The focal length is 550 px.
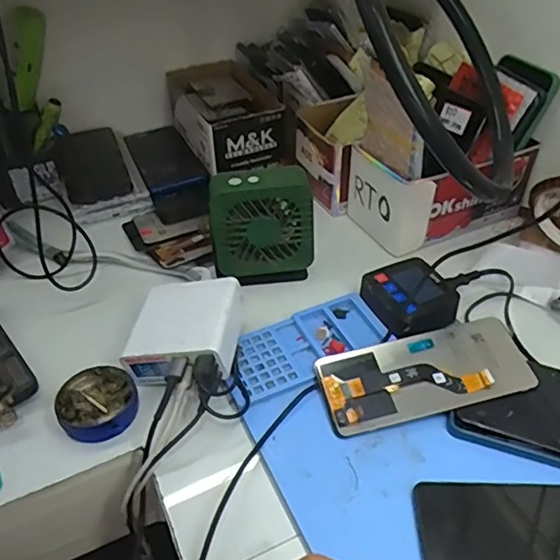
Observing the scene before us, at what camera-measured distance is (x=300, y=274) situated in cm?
55.7

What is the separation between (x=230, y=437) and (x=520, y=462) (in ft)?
0.708

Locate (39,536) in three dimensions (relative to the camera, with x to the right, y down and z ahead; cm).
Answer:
(-18.7, 19.9, 42.9)

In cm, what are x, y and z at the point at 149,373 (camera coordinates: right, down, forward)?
(-10.8, 7.7, 45.5)

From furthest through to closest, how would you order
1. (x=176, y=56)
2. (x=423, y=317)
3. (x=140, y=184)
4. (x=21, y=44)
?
(x=176, y=56)
(x=140, y=184)
(x=21, y=44)
(x=423, y=317)

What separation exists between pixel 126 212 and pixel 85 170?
0.277ft

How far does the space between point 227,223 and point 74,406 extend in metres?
0.202

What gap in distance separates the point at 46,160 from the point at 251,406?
0.404 metres

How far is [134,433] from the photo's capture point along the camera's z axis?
0.432 meters

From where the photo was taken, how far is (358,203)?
617 mm

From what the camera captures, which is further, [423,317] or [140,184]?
[140,184]

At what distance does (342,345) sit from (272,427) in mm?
99

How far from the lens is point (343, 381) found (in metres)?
0.443

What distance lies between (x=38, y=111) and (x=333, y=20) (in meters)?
0.361

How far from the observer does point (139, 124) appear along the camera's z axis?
2.601ft

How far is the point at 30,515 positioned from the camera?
41.0cm

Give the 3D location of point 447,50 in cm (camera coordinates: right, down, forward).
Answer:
(20.3, -27.8, 67.0)

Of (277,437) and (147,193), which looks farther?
(147,193)

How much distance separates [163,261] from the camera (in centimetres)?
55.6

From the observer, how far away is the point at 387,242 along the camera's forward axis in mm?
580

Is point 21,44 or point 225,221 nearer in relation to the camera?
point 225,221

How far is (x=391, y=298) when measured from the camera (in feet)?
1.614

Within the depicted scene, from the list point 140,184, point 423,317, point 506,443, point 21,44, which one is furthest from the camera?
point 140,184
